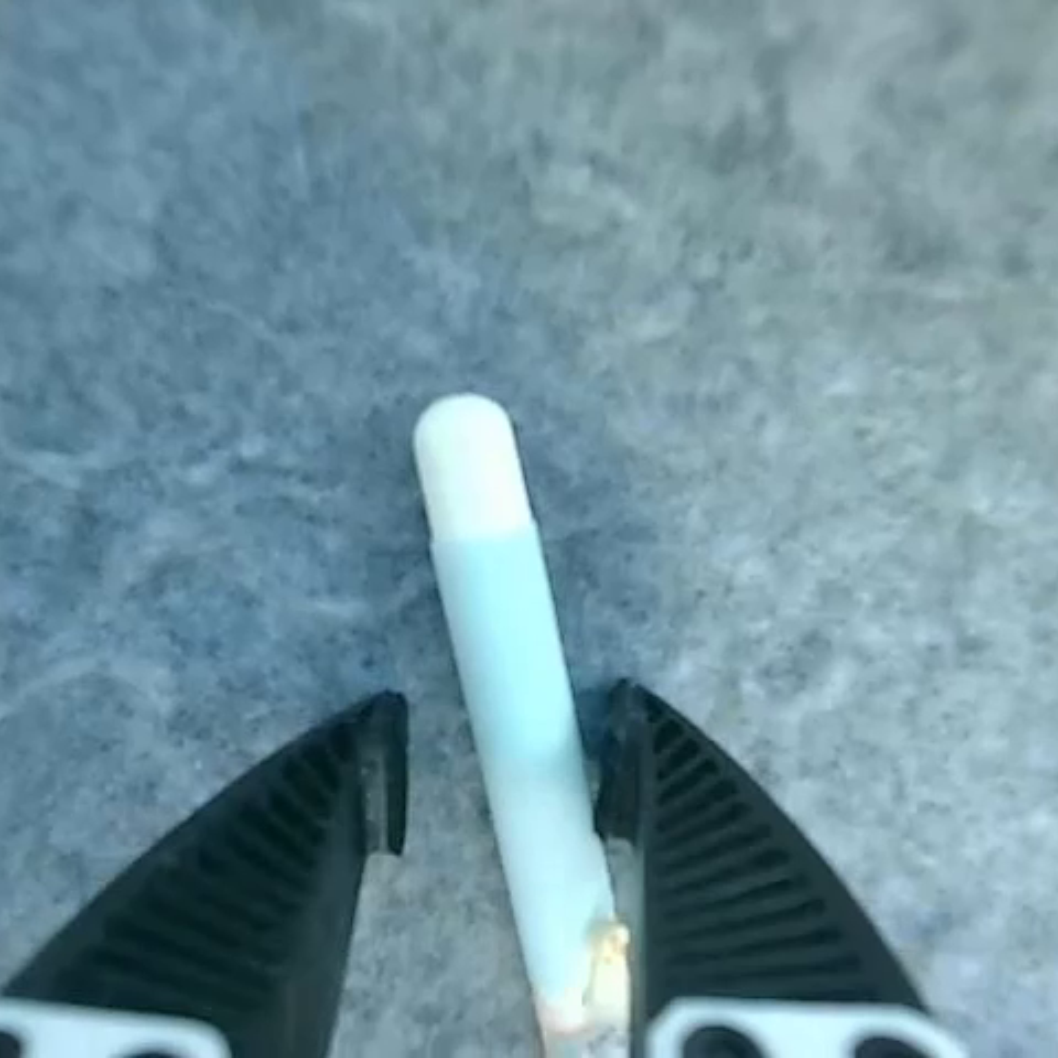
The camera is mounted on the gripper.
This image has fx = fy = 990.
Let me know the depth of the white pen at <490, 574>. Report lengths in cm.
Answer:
roughly 11.5 cm
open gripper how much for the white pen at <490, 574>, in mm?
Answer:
roughly 13 mm
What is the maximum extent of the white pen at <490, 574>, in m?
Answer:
roughly 0.075 m
